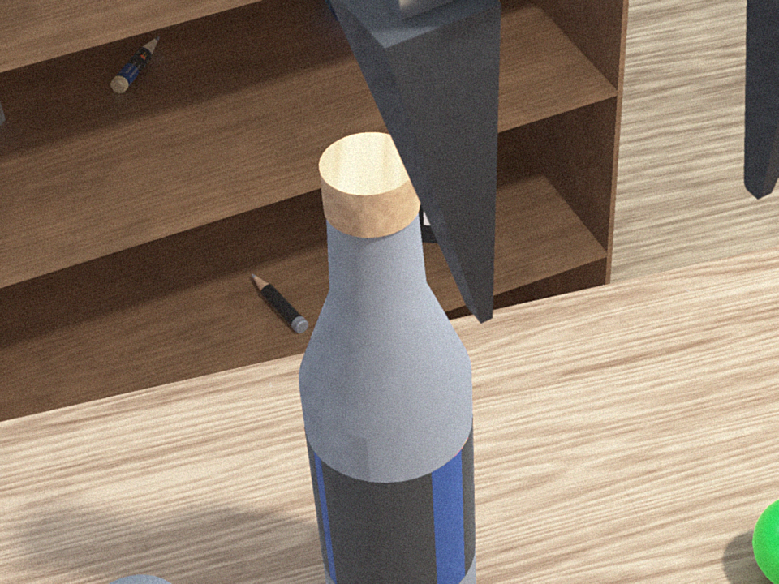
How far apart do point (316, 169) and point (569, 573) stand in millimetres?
767

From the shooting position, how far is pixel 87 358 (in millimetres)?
1480

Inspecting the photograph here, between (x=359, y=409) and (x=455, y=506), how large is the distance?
6.8cm

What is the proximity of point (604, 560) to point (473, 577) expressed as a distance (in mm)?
67

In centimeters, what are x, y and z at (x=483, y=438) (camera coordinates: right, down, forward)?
(4.2, 6.6, 68.4)

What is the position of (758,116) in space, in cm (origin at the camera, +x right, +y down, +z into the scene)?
(8.0, -3.8, 33.1)

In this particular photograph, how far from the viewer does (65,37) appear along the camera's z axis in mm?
1158

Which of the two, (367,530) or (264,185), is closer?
(367,530)

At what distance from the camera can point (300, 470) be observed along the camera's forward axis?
67.6 centimetres

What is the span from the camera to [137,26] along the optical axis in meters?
1.16

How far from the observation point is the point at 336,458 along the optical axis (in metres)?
0.52

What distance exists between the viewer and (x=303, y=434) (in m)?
0.69

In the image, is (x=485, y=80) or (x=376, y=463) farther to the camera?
(x=376, y=463)

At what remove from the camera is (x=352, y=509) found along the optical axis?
537 millimetres

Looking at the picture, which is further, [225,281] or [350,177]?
[225,281]

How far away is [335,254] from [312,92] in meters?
0.97

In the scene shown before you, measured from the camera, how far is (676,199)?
6.302 feet

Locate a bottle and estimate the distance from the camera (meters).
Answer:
[385, 388], 0.498 meters
